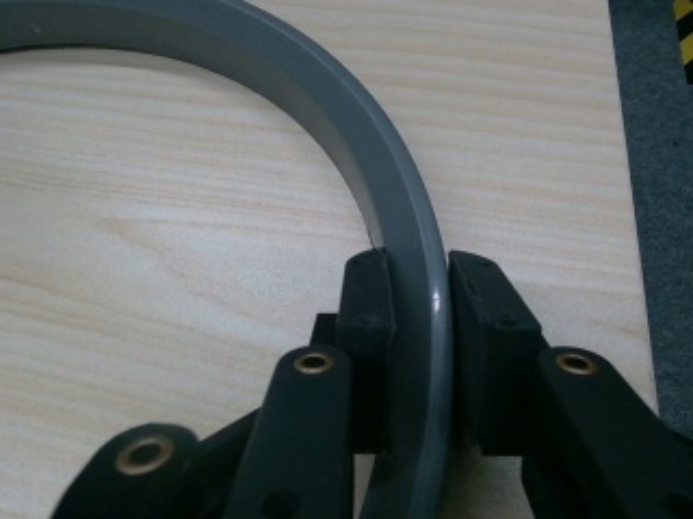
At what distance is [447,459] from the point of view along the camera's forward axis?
0.257 feet

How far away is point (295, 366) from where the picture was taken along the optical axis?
7.0cm

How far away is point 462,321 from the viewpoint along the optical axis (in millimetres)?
85

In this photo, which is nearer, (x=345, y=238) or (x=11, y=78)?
(x=345, y=238)

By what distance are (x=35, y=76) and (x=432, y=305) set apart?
0.165 metres

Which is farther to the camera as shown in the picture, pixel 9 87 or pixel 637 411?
pixel 9 87

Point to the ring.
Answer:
(351, 141)

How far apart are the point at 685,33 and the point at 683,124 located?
1.079 ft

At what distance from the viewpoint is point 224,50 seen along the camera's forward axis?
148 mm

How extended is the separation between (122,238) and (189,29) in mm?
70

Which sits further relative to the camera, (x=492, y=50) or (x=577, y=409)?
(x=492, y=50)

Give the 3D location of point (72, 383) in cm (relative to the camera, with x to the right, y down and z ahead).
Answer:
(-6.3, 2.9, 11.2)

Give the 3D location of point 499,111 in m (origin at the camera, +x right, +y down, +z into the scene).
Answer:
(0.049, -0.048, 0.148)

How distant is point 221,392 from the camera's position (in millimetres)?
109

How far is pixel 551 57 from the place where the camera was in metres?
0.160

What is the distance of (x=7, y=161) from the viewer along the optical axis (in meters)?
0.149

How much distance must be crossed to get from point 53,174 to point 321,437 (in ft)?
0.432

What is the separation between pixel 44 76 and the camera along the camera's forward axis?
6.67 inches
